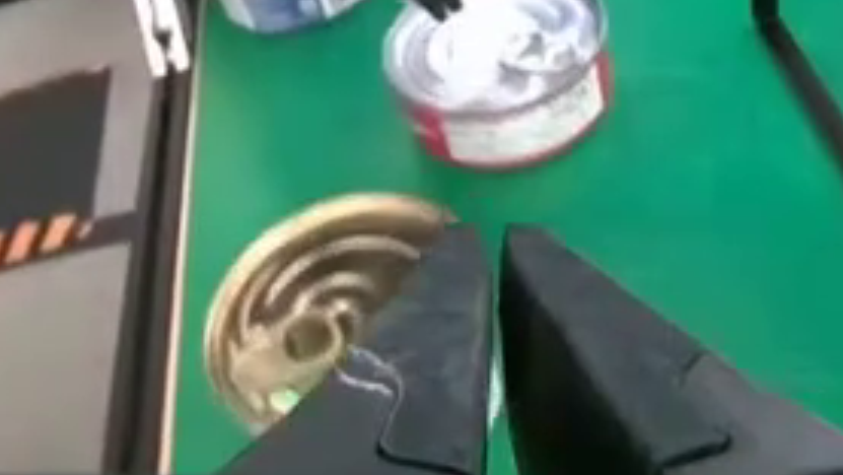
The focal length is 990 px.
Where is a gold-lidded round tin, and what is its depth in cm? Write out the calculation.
Position in the image: (314, 296)
Edges: (219, 395), (382, 193)
Span in pixels = sqrt((382 - 219)**2 + (395 - 193)**2) = 260 px
Actual span ~ 7.7 cm
Depth = focal length * actual span / span in pixels = 990 * 7.7 / 260 = 29.3 cm
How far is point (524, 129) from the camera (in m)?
0.36
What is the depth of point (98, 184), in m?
1.70
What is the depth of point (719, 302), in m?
0.31
